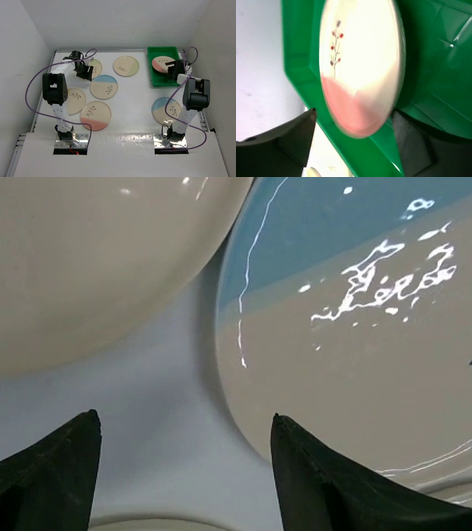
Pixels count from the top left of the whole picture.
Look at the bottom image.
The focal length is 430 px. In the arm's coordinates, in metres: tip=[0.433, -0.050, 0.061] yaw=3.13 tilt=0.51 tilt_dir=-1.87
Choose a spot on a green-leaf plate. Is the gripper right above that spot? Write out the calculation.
Green-leaf plate: at (16, 225)
Spot straight below the gripper: (175, 374)
Gap right in the picture: about -0.055 m
Gap up in the picture: about 0.063 m
Picture right, in the arm's axes = (cos(yaw), sin(yaw)) = (cos(3.13), sin(3.13)) = (-1.000, 0.012)
Picture up, in the arm's axes = (-sin(yaw), cos(yaw)) = (-0.012, -1.000)
Move = gap right * picture right + gap up * picture up = -0.055 * (-1.000, 0.012) + 0.063 * (-0.012, -1.000) = (0.054, -0.064) m
Target = tip + move = (0.433, -0.050) + (0.054, -0.064) = (0.487, -0.114) m
Length of the move = sqrt(0.054^2 + (-0.064)^2) = 0.084 m
Lined up (within 0.02 m)? 0.084 >= 0.02, so no
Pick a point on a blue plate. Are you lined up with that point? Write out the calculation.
Blue plate: at (403, 303)
Spot straight below the gripper: (175, 374)
Gap right in the picture: about 0.106 m
Gap up in the picture: about 0.026 m
Picture right, in the arm's axes = (cos(yaw), sin(yaw)) = (cos(3.13), sin(3.13)) = (-1.000, 0.012)
Picture up, in the arm's axes = (-sin(yaw), cos(yaw)) = (-0.012, -1.000)
Move = gap right * picture right + gap up * picture up = 0.106 * (-1.000, 0.012) + 0.026 * (-0.012, -1.000) = (-0.106, -0.025) m
Target = tip + move = (0.433, -0.050) + (-0.106, -0.025) = (0.327, -0.075) m
Length of the move = sqrt((-0.106)^2 + (-0.025)^2) = 0.109 m
Lined up (within 0.02 m)? 0.109 >= 0.02, so no
